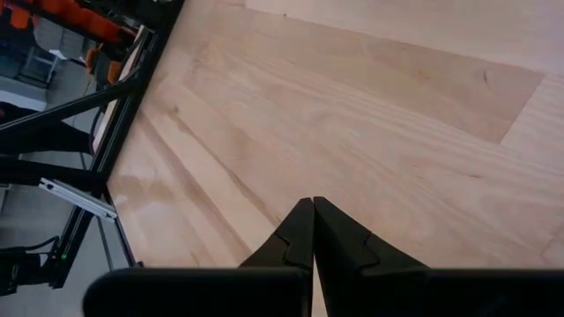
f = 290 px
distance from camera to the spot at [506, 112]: 18 centimetres
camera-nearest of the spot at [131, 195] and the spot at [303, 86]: the spot at [303, 86]
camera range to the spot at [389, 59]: 24 centimetres
